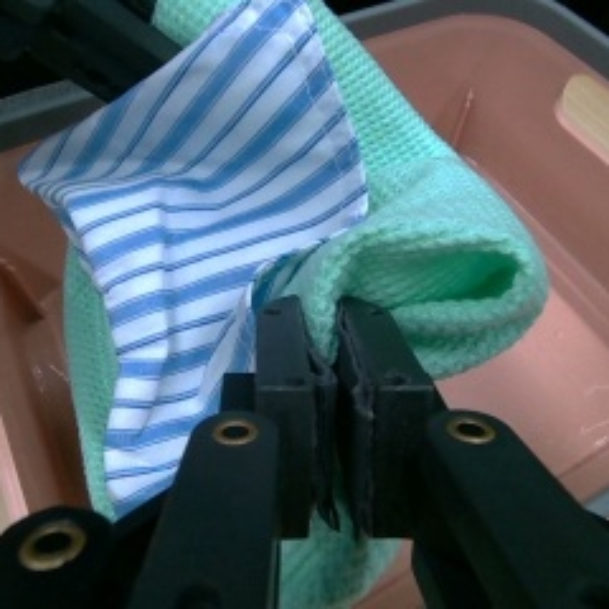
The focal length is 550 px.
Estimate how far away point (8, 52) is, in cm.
11.4
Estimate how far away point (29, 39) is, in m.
0.12
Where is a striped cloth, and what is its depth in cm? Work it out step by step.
Position in the image: (199, 183)
Endpoints: (94, 285), (363, 208)
Size in pixels = √((363 − 94)² + (285 − 208)²) = 280 px
Real size ≈ 6.0 cm
Depth = focal length × real size ÷ size in pixels = 550 × 6.0 ÷ 280 = 11.8 cm
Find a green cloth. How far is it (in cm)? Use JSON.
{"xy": [437, 260], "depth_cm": 10.7}
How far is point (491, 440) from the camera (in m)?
0.07
